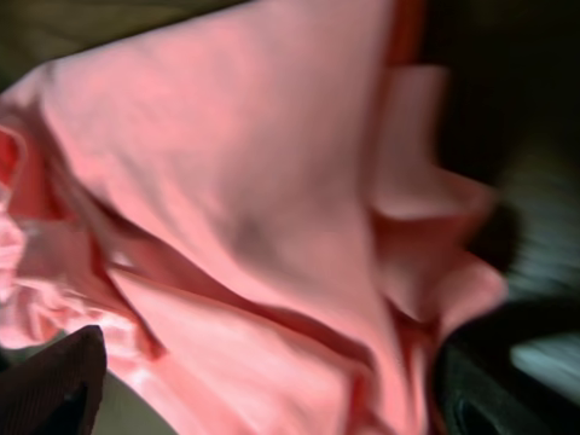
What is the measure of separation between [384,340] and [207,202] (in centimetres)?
6.8

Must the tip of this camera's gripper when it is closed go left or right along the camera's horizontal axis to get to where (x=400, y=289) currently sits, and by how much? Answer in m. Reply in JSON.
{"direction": "right", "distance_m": 0.030}

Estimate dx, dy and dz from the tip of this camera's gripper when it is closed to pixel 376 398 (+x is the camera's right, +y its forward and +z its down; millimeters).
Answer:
(26, 6, 11)

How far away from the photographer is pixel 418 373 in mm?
94

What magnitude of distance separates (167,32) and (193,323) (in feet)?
0.324

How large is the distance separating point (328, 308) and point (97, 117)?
12.9 cm

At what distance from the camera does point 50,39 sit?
0.219m

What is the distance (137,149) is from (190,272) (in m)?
0.052

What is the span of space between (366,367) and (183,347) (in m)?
0.075

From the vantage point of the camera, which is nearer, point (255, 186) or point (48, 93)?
point (255, 186)

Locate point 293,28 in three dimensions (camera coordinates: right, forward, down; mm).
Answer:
(1, 97, -47)

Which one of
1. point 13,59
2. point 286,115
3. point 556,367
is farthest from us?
point 13,59

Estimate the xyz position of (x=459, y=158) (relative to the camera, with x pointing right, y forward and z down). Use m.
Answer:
(0.036, 0.085, -0.013)

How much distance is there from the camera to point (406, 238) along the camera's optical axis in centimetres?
9.1

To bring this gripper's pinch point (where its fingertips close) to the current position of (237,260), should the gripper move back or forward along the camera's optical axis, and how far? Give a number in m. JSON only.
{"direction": "forward", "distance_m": 0.025}

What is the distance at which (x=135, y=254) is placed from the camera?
0.156m

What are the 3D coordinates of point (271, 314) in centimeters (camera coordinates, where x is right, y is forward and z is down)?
(-0.6, 11.9, 2.9)

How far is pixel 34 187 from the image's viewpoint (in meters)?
0.189

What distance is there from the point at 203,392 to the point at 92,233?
85mm

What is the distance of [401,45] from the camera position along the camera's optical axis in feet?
0.281

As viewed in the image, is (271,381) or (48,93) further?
(48,93)

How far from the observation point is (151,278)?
0.149 m

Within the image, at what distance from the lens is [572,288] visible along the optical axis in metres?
0.077

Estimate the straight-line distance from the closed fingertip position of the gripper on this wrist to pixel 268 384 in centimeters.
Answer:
3.2

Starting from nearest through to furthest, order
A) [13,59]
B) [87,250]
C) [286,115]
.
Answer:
[286,115], [87,250], [13,59]

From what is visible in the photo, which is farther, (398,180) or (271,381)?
(271,381)

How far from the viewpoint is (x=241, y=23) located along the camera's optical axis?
0.348 ft
